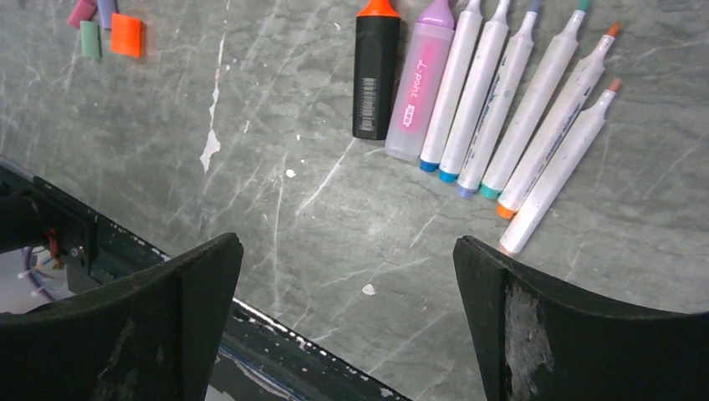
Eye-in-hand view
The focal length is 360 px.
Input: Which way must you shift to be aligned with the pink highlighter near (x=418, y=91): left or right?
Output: Right.
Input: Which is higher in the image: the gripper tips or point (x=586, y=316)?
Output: The gripper tips.
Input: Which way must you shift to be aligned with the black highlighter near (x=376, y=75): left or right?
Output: Right.
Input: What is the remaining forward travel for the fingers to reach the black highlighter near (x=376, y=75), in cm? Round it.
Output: ~12 centimetres.
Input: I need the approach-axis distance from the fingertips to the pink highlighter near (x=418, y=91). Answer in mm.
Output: ~104 millimetres.
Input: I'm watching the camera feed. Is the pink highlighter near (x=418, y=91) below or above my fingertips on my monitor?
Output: Above.
